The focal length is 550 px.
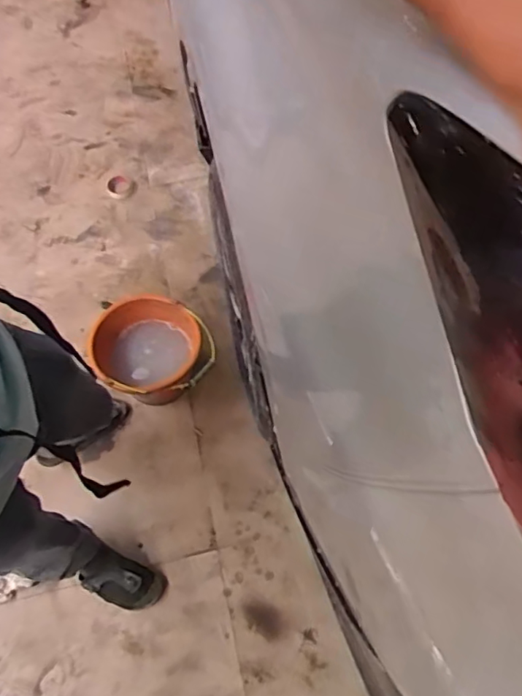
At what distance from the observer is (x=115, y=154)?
6.810ft

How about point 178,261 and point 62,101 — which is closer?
point 178,261

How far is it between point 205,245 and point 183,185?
31.2cm

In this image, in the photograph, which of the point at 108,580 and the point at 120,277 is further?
the point at 120,277

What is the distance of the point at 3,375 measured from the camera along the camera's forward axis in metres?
0.611

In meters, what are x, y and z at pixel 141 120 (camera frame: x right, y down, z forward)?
(-0.465, -0.891, 2.166)

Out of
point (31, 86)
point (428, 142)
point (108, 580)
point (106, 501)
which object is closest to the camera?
point (428, 142)

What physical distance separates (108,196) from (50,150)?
0.361 meters

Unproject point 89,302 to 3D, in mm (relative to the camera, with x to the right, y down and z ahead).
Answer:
(-549, -145, 1772)

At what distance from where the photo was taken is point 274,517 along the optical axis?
55.83 inches

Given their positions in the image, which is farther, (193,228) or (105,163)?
(105,163)

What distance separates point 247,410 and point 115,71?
1.662 metres

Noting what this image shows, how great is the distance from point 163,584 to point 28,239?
1203mm

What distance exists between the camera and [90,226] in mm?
1887

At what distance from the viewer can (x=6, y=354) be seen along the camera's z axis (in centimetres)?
62.8

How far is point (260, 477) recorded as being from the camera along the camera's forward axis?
57.24 inches

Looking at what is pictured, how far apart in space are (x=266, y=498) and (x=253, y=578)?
19.4 centimetres

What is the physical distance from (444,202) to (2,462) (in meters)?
0.518

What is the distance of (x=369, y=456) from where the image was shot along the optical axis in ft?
1.455

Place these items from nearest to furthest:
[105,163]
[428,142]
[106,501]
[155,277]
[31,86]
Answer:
[428,142] < [106,501] < [155,277] < [105,163] < [31,86]

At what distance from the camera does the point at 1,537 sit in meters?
0.695

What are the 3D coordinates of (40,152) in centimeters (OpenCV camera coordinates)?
(-83.6, -74.2, 210.1)

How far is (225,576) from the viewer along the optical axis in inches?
53.64
